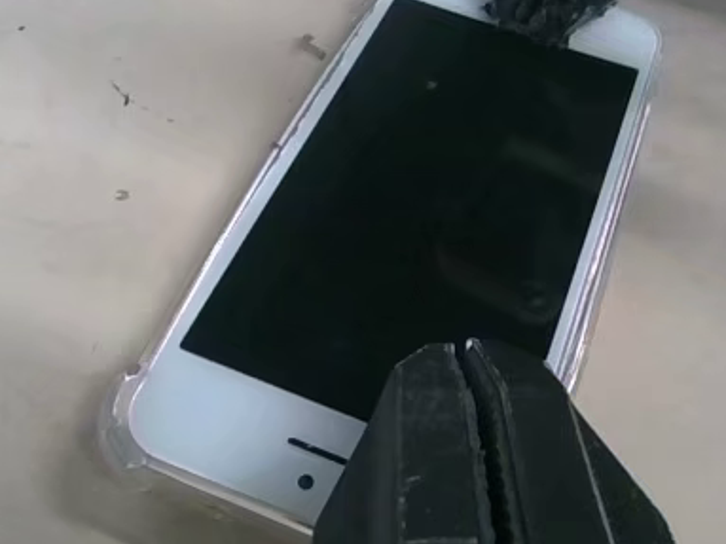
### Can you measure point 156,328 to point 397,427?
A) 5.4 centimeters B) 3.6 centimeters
A

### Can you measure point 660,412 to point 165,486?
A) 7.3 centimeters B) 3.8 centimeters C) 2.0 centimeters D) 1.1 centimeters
A

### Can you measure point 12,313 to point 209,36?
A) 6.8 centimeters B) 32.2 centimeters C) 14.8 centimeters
A

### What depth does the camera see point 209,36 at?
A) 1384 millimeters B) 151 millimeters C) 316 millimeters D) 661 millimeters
B

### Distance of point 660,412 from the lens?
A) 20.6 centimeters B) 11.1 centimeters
B

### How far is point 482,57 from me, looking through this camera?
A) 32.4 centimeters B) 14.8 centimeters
B

